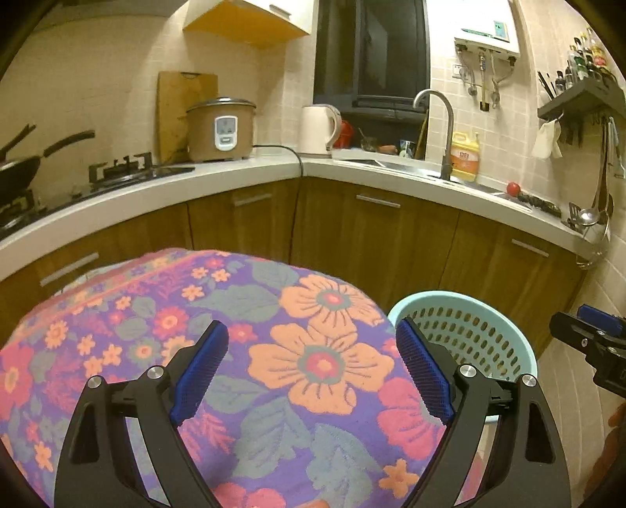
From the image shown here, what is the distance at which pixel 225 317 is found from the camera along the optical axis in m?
0.243

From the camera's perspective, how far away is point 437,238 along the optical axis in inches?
25.27

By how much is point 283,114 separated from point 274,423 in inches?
52.11

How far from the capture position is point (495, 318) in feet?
1.118

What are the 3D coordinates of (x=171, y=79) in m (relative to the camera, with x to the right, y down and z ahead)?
(-0.609, -0.774, 0.683)

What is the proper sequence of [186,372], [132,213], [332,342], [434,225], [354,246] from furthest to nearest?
[354,246] > [434,225] > [132,213] > [332,342] > [186,372]

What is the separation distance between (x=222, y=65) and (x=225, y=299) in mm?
1232

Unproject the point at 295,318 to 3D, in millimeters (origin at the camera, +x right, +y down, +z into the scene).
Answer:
(-18, 63, 250)

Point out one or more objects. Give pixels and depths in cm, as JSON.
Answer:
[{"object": "basket", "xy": [470, 336], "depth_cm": 38.7}, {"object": "floral cloth", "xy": [274, 332], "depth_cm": 23.1}]

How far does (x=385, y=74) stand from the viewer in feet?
3.328

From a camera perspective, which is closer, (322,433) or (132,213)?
(322,433)

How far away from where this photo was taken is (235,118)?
2.295ft

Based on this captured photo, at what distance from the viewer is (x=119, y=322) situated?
211 mm

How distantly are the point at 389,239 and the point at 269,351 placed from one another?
61.3 centimetres

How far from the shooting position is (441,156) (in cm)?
99.2

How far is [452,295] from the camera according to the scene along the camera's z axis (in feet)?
1.289

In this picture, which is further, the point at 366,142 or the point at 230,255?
the point at 366,142

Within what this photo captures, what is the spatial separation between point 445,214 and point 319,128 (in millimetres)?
619
